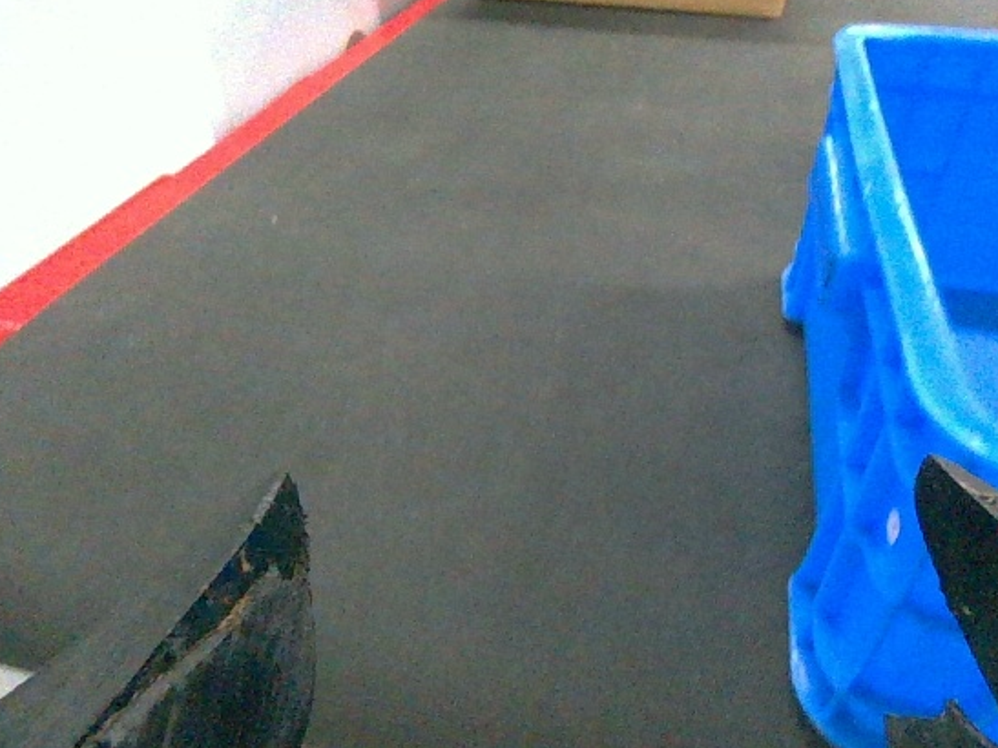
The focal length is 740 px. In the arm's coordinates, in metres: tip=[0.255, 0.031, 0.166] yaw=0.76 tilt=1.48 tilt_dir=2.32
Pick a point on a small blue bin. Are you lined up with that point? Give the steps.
Small blue bin: at (933, 343)
Going straight down, the gripper lands: below the picture
Error right in the picture ≈ 0.099 m
Error up in the picture ≈ 0.090 m
Picture right, in the arm's axes = (cos(yaw), sin(yaw)) = (cos(0.76), sin(0.76)) = (0.725, 0.689)
Picture up, in the arm's axes = (-sin(yaw), cos(yaw)) = (-0.689, 0.725)
Move = error right * picture right + error up * picture up = 0.099 * (0.725, 0.689) + 0.090 * (-0.689, 0.725) = (0.010, 0.133) m
New position = tip + move = (0.255, 0.031) + (0.010, 0.133) = (0.265, 0.164) m
Length of the move = sqrt(0.010^2 + 0.133^2) = 0.133 m
Lined up (within 0.02 m)? 0.133 >= 0.02, so no
